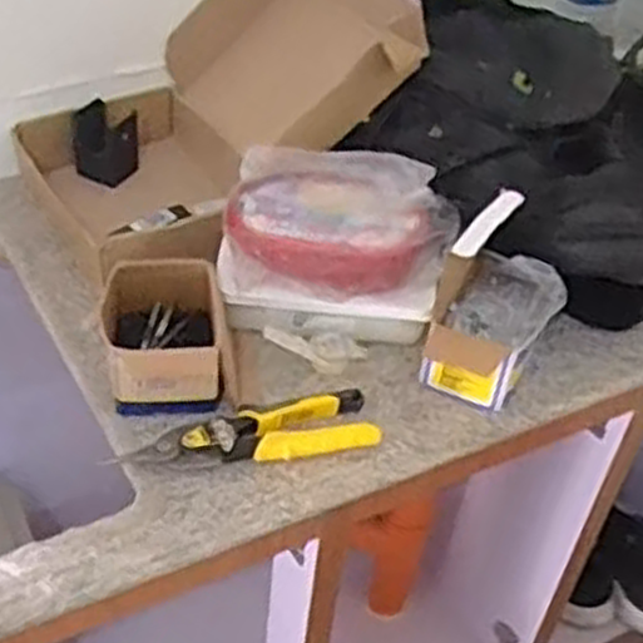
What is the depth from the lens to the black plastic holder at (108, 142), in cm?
116.2
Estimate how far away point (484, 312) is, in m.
0.846
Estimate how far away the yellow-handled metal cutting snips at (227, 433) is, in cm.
86.5
